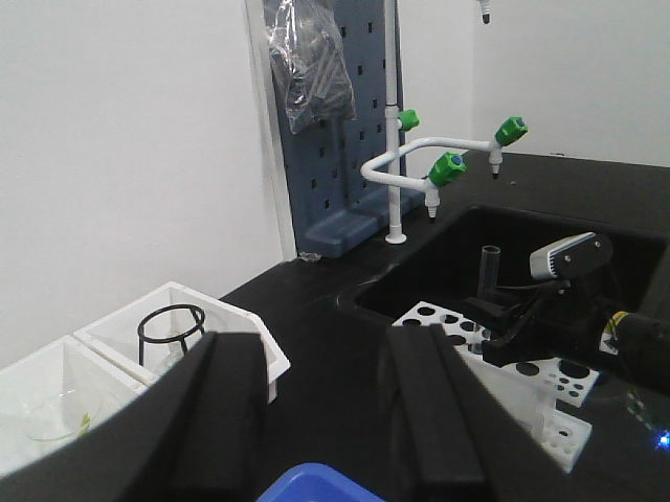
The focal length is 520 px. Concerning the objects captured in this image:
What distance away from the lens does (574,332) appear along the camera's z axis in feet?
1.684

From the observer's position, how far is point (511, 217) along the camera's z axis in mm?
1162

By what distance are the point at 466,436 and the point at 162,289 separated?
72.3 cm

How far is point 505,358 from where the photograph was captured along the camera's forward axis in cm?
51.8

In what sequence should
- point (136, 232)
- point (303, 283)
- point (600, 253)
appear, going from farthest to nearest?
1. point (303, 283)
2. point (136, 232)
3. point (600, 253)

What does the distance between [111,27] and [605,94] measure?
1215 millimetres

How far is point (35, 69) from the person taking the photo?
63.4cm

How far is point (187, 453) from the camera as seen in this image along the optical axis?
0.277 ft

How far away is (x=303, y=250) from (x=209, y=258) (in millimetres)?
210

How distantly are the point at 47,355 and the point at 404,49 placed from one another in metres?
0.983

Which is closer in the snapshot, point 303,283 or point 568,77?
point 303,283

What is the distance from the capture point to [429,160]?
4.760 feet

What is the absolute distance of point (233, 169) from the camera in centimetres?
90.5

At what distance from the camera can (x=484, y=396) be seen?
96 millimetres

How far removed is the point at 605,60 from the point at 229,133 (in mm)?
1016

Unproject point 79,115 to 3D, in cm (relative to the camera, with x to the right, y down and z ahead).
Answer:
(-32.7, -15.2, 68.5)

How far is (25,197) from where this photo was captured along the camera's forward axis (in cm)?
65.3

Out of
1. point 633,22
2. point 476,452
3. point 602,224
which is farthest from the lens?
point 633,22

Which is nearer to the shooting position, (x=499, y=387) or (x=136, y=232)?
(x=499, y=387)

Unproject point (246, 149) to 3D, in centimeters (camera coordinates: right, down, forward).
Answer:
(-14.2, -14.4, 91.8)

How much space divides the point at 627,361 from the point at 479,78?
3.845 ft

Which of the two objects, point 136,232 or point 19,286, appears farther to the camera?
point 136,232

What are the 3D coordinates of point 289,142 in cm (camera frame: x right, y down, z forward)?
(-6.8, -16.2, 95.7)
